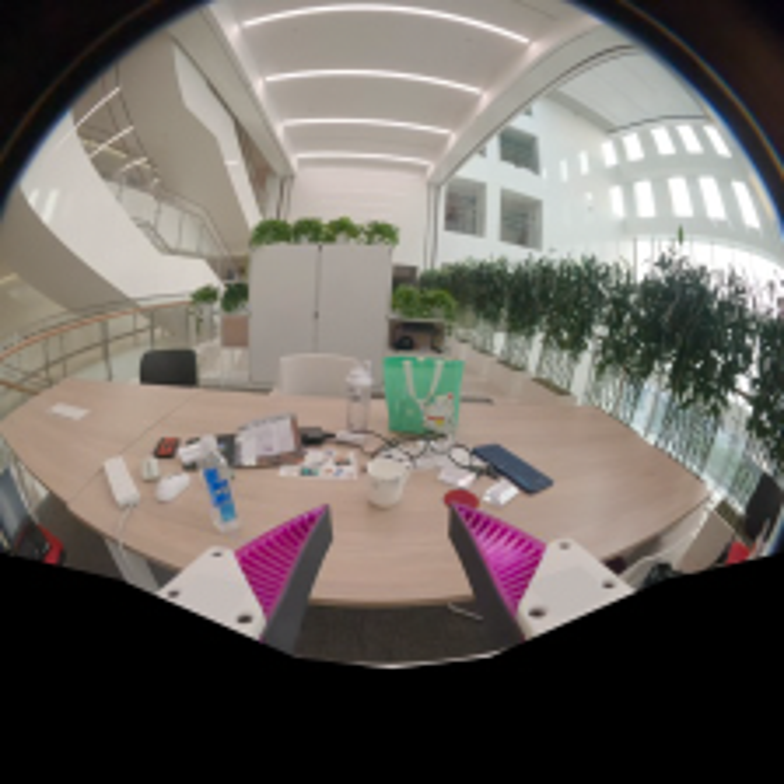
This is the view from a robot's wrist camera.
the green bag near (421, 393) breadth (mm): 249
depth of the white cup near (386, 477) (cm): 64.0
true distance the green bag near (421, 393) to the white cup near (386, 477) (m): 0.430
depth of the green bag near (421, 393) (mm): 1017
